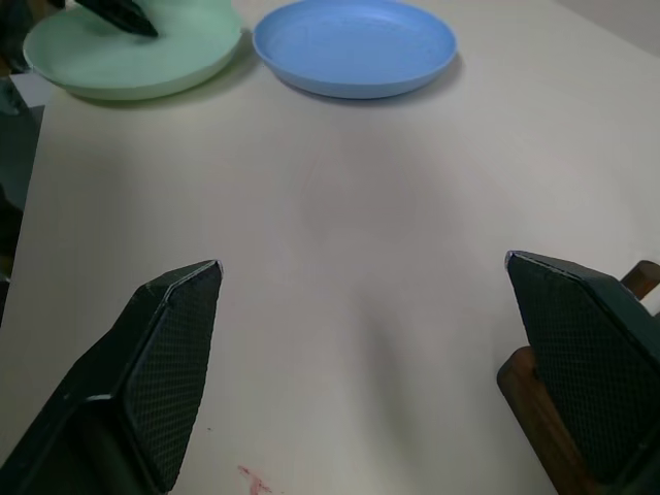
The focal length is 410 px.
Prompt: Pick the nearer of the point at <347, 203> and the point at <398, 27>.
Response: point at <347, 203>

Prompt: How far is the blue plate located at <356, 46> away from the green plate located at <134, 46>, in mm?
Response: 215

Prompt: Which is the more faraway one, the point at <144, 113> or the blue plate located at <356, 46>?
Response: blue plate located at <356, 46>

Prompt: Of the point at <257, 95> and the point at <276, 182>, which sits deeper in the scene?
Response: point at <257, 95>

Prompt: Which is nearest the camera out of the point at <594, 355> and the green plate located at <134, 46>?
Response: point at <594, 355>

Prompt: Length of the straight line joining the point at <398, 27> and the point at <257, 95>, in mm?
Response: 184

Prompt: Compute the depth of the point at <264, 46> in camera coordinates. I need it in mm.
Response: 389

